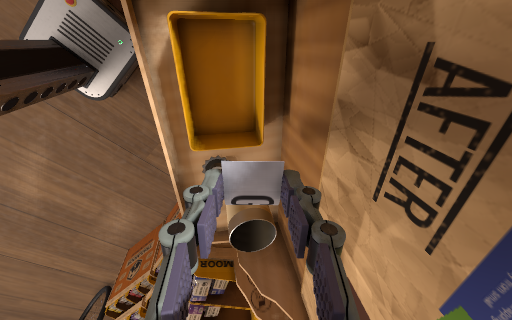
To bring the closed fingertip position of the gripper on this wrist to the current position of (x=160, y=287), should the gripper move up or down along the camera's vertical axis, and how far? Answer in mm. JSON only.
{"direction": "down", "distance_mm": 18}

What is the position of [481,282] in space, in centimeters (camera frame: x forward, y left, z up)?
(10.6, -11.6, -6.3)

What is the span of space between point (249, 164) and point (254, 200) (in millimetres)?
34

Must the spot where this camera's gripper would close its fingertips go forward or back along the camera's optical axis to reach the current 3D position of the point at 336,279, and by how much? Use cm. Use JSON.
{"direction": "back", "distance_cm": 6.7}

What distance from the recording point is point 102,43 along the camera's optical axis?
1.036 metres

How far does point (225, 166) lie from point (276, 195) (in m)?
0.045

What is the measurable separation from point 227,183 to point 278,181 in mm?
36

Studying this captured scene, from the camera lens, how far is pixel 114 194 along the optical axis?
5.758ft

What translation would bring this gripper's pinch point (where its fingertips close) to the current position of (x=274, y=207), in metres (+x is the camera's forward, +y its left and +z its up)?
(0.420, -0.053, -0.106)

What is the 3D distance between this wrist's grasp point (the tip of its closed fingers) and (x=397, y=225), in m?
0.114

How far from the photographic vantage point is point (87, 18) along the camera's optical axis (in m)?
0.980

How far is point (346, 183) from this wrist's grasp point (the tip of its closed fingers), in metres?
0.125

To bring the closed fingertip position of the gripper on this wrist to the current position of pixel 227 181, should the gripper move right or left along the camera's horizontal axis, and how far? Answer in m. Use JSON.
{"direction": "left", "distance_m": 0.018}

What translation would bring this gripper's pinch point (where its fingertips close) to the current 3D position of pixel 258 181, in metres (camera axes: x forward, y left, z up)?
(0.008, -0.004, 0.009)

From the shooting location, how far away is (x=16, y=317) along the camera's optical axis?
90.45 inches

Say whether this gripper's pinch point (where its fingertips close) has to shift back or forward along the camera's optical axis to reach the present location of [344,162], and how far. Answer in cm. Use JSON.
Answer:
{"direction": "forward", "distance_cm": 7.7}

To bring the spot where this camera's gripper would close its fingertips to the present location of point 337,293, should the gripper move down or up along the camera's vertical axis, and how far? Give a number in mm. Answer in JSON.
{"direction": "down", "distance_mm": 19}

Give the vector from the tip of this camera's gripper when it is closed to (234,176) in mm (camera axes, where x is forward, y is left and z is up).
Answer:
(5, 13, 13)

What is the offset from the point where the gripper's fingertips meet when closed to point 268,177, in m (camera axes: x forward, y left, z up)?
(0.006, -0.011, 0.012)

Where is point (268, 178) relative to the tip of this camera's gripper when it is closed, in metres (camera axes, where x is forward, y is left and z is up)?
(0.006, -0.011, 0.011)
